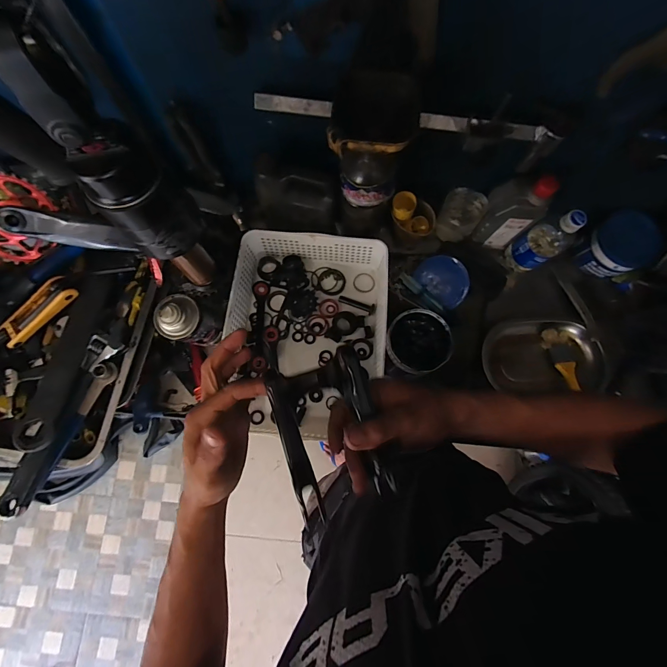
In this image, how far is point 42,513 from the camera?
134.4cm

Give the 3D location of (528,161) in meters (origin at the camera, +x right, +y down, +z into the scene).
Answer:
(0.278, -0.245, 0.488)

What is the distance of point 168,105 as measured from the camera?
0.450 metres

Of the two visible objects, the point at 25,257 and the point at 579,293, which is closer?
the point at 25,257

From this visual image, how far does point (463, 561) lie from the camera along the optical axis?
0.245 meters

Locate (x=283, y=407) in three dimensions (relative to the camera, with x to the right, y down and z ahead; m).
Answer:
(-0.047, 0.070, 0.324)

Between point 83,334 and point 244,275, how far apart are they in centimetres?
25.8

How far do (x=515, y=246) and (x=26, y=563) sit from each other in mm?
1940

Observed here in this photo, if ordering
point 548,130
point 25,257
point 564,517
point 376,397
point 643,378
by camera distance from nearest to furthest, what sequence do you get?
point 564,517 < point 376,397 < point 548,130 < point 25,257 < point 643,378

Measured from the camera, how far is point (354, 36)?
34.6cm

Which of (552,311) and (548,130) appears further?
(552,311)

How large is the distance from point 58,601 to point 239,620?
670mm

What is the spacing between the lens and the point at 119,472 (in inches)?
53.59

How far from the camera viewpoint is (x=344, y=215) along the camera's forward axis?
1.819ft

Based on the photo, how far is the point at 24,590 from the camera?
127.8cm

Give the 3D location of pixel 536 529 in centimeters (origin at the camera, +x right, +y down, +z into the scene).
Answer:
(14.5, 14.0, 24.5)

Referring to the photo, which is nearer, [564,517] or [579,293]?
[564,517]

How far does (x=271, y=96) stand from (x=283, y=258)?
259mm

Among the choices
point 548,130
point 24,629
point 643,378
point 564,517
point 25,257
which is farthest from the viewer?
point 24,629

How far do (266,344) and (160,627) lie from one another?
1.211ft

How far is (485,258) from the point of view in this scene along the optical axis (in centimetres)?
64.0

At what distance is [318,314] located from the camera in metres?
0.612

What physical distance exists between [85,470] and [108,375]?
1140 millimetres
